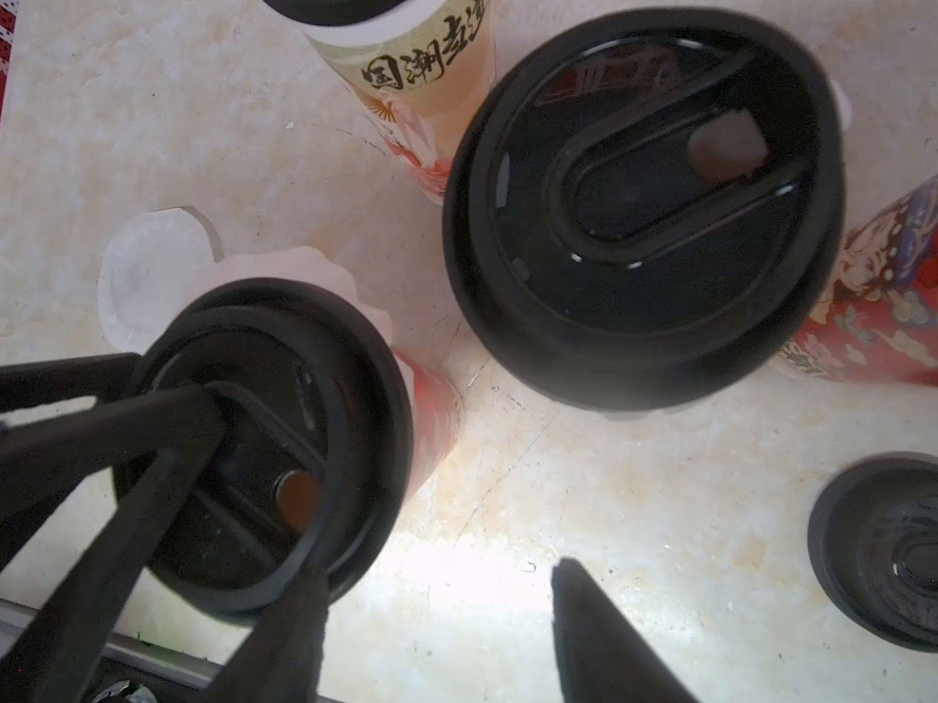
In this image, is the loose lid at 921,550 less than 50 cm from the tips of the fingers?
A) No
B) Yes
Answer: B
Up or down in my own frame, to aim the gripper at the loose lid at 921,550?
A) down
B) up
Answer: A
